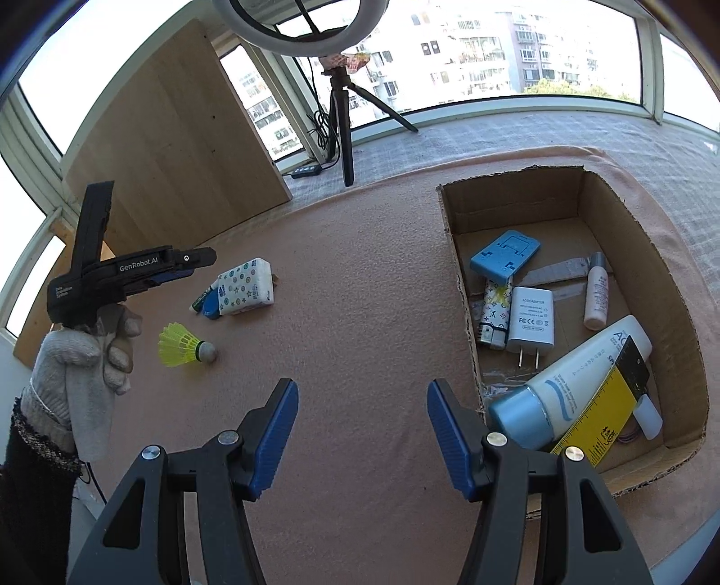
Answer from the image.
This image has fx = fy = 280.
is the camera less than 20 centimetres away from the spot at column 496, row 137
no
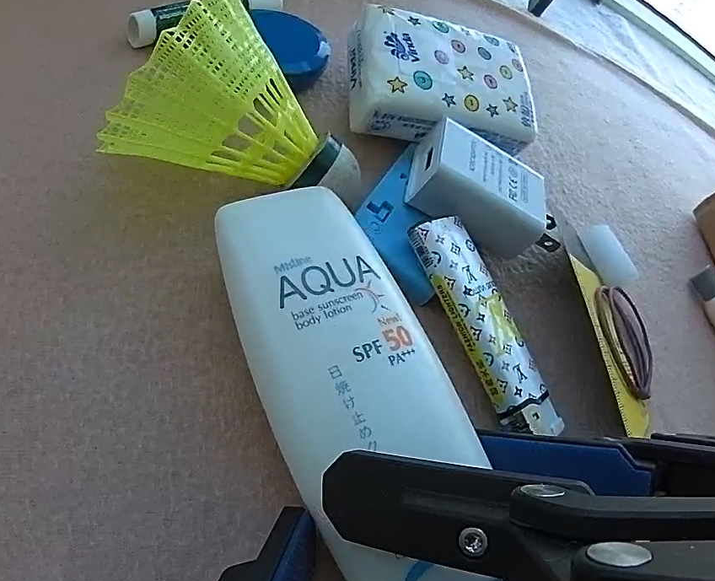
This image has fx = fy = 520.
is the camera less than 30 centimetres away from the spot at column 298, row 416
yes
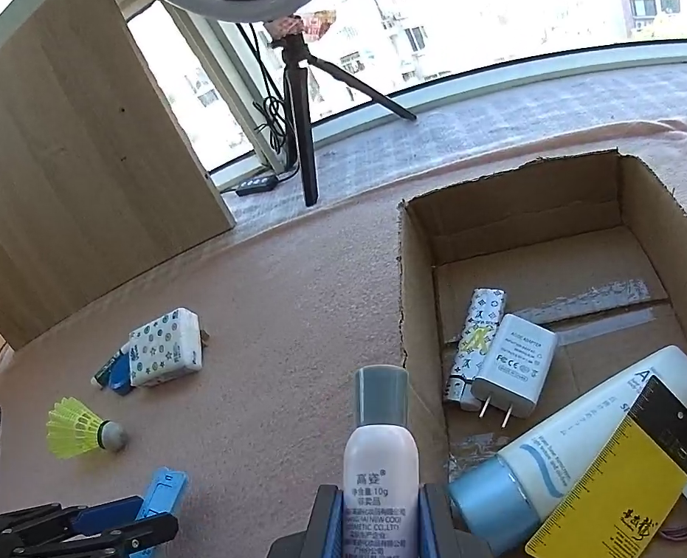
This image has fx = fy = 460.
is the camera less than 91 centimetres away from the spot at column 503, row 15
yes
